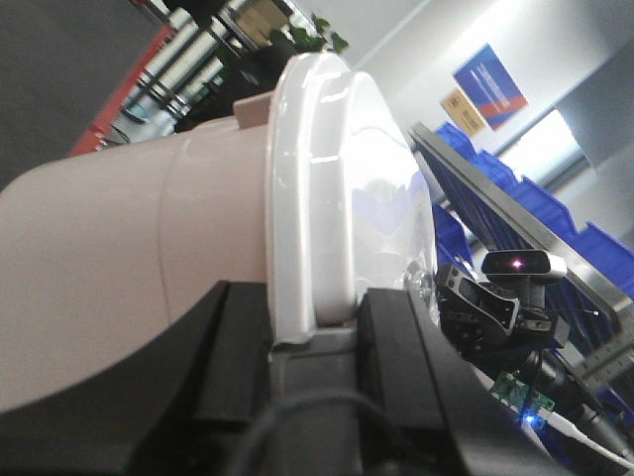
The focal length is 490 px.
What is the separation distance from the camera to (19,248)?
0.161 metres

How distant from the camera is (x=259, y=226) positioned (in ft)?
0.414

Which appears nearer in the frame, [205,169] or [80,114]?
[205,169]

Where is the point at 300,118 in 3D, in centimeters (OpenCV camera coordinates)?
(-0.1, -2.4, 11.8)

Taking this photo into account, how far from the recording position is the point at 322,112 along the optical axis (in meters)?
0.125

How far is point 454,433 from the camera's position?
0.068m

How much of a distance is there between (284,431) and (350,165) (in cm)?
6.0

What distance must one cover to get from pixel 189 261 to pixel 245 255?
1.8cm

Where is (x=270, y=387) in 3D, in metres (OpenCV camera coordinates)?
(-0.006, 0.032, 0.093)

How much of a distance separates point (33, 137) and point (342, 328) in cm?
63.3

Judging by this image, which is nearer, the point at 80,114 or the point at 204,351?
the point at 204,351

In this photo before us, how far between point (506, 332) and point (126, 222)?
37.9 centimetres

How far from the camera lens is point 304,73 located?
132 millimetres

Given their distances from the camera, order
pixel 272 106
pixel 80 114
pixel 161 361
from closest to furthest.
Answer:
pixel 161 361, pixel 272 106, pixel 80 114

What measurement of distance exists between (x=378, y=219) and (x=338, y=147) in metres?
0.034

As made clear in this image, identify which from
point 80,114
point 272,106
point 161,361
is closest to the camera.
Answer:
point 161,361

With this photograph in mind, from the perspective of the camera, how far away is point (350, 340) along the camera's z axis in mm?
101

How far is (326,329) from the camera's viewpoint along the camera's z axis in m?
0.104

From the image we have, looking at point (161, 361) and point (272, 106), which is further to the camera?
point (272, 106)

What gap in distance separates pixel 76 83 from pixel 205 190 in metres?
0.724

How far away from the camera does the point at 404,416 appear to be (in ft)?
0.246

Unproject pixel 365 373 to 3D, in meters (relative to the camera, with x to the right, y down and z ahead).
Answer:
(0.011, 0.030, 0.092)

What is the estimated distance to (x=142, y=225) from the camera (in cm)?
14.4
